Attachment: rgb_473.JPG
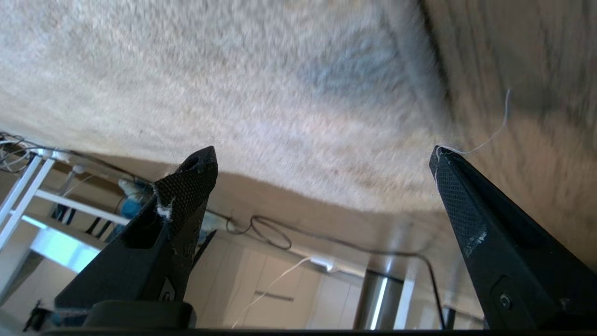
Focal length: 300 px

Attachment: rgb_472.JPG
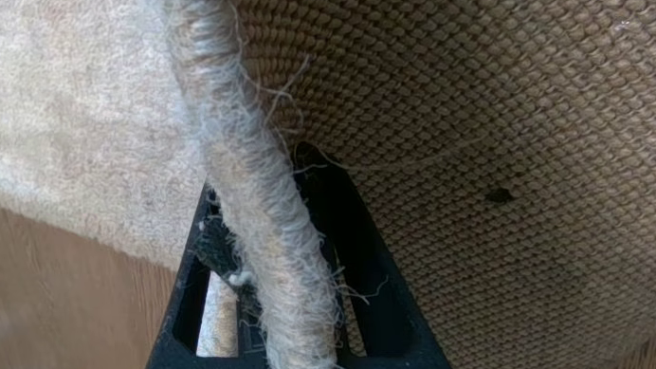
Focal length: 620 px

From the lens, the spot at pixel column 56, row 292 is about 57.6 centimetres away.
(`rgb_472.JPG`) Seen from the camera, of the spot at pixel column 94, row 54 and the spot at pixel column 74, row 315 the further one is the spot at pixel column 74, row 315.
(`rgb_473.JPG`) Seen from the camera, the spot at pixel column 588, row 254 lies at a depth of 27.2 centimetres.
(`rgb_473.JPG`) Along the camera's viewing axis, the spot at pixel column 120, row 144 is 53.9 centimetres out.
